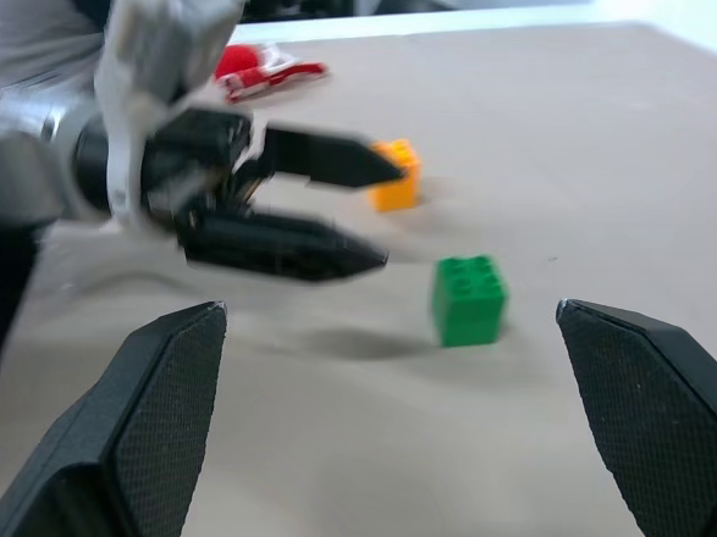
Query: please estimate depth for the spot at 291,134
Report lengths in inches. A rough figure will do.
Result: The spot at 291,134 has a depth from the camera of 9 inches.
Query: How far away from the viewer does the spot at 687,337 sit? Report lengths in inches. A rough figure will do.
Result: From the lens, the spot at 687,337 is about 3 inches away.
Query: Say which is nearer to the lens: the spot at 456,327 or the spot at 165,12.
Result: Depth-wise, of the spot at 456,327 and the spot at 165,12, the nearer is the spot at 165,12.
Query: Please report how much more distance separates the camera from the spot at 125,53 than from the spot at 687,381. Report lengths in inches. A rough figure will do.
Result: The difference in camera distance, the spot at 125,53 minus the spot at 687,381, is 4 inches.
